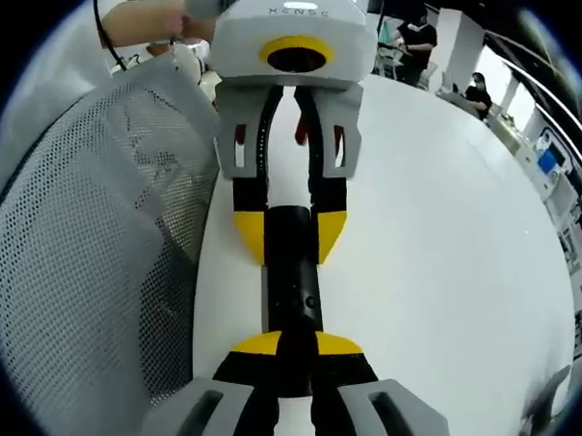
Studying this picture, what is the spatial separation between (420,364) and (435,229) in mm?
146

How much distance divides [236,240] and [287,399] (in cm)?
13.6

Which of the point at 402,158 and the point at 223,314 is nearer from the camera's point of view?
the point at 223,314

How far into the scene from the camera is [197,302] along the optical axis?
138mm

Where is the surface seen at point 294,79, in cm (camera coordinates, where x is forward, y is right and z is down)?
(9.0, 0.1, -7.4)

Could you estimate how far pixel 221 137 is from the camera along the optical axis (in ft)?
0.370

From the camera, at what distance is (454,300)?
0.140 m

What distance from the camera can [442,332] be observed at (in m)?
0.124

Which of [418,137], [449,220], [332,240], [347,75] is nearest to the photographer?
[347,75]

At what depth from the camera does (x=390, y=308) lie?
0.460 feet

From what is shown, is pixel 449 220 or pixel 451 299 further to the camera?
pixel 449 220

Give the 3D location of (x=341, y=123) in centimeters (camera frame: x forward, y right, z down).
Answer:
(11.2, 3.0, -5.8)

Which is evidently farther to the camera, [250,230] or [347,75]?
[250,230]

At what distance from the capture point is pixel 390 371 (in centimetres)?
10.9

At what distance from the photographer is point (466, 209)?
0.213 meters

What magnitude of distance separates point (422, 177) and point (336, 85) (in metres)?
0.214

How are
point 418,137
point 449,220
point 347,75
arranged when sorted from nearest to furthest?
point 347,75, point 449,220, point 418,137

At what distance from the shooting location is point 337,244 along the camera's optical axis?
0.567 feet

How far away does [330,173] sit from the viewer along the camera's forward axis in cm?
12.2

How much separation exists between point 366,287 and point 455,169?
0.971ft

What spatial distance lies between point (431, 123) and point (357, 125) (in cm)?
25.6

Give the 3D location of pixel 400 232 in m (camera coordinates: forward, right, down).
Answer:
(0.184, 0.110, 0.013)

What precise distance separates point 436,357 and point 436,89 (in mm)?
3785
